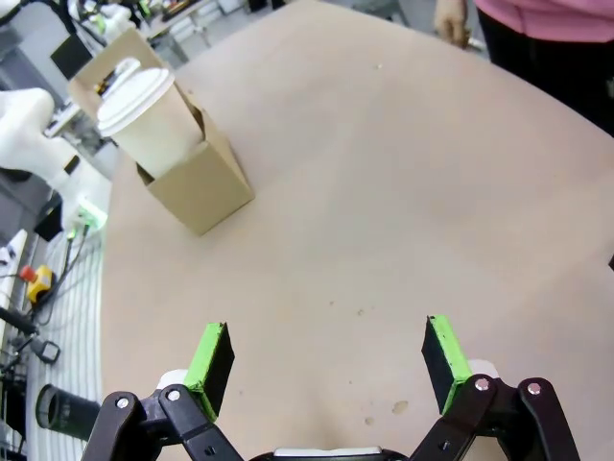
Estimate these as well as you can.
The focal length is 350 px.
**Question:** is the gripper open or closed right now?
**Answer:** open

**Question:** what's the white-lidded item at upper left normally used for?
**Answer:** holding drinks

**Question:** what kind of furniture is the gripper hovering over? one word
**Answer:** table

**Question:** More than 70 cm between the camera and the point near x=196, y=183? Return JSON.
**Answer:** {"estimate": false}

**Question:** Please identify which of the spot at pixel x=232, y=379 and the spot at pixel x=274, y=15 is nearest the camera. Return JSON.
**Answer:** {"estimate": "spot at pixel x=232, y=379"}

